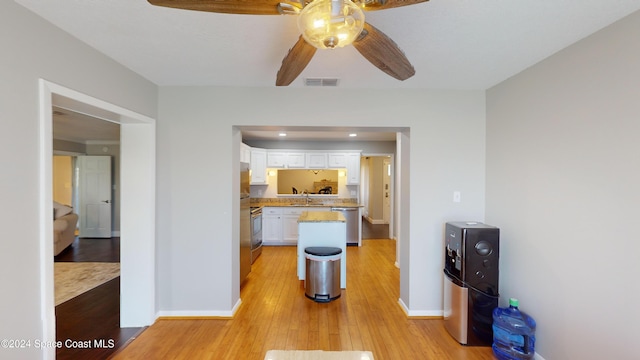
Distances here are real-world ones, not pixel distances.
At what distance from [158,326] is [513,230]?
11.5ft

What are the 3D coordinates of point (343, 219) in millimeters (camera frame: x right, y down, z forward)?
(323, 543, 3562)

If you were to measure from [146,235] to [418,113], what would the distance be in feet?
10.0

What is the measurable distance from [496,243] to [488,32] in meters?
1.70

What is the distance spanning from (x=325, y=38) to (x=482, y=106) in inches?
94.9

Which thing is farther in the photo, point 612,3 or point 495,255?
point 495,255

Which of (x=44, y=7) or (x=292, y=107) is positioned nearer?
(x=44, y=7)

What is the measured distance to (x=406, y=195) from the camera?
9.53 feet

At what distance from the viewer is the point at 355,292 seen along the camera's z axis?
11.0 feet

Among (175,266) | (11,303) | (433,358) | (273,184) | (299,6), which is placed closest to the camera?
(299,6)

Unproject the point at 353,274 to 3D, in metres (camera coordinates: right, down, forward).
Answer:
(0.52, 1.46, 4.01)

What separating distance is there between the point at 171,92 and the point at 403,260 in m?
3.12

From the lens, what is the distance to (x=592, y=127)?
1.68 m

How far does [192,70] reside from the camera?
91.1 inches

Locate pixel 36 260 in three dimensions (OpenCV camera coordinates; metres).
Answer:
(-1.64, 0.47, 1.50)

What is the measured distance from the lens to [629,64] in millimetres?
1479

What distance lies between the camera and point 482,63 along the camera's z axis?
2.12 meters

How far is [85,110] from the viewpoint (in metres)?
1.99

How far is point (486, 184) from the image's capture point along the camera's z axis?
273 centimetres

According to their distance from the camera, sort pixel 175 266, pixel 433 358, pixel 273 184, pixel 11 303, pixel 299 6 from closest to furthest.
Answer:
pixel 299 6
pixel 11 303
pixel 433 358
pixel 175 266
pixel 273 184

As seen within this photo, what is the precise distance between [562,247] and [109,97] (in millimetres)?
3631

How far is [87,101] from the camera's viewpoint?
1842 millimetres
